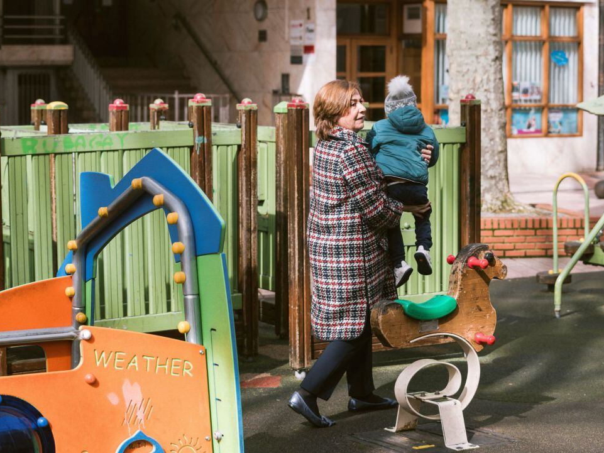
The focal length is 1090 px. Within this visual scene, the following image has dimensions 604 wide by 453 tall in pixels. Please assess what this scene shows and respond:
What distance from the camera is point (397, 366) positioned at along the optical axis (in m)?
7.06

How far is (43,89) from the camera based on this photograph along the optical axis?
22805 mm

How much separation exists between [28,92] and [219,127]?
15.7 m

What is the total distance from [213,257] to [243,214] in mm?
3253

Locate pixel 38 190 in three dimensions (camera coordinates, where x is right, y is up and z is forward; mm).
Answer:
(-1523, 210, 6319)

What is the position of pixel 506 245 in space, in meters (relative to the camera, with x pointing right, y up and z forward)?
(2.17, -0.20, 11.58)

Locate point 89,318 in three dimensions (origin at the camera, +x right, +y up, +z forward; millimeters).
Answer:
(-902, -390, 4652)

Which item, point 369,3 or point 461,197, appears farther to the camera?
point 369,3

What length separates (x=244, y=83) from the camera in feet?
69.9

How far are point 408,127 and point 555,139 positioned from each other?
16.4 metres

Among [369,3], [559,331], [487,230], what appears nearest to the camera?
[559,331]

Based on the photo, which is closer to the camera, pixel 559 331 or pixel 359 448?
pixel 359 448

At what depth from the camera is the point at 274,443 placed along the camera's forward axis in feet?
18.0

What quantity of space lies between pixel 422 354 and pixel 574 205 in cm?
920

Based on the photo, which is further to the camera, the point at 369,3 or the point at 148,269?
the point at 369,3

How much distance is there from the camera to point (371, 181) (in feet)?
17.9

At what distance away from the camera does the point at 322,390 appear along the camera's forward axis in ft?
18.5

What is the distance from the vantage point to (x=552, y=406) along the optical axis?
6135mm

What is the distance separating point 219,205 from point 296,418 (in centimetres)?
184

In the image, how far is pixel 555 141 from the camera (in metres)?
21.5

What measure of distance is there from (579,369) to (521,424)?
4.49 ft

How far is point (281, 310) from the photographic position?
25.4ft

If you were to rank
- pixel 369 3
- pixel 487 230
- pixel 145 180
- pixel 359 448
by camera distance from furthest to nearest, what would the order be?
pixel 369 3
pixel 487 230
pixel 359 448
pixel 145 180
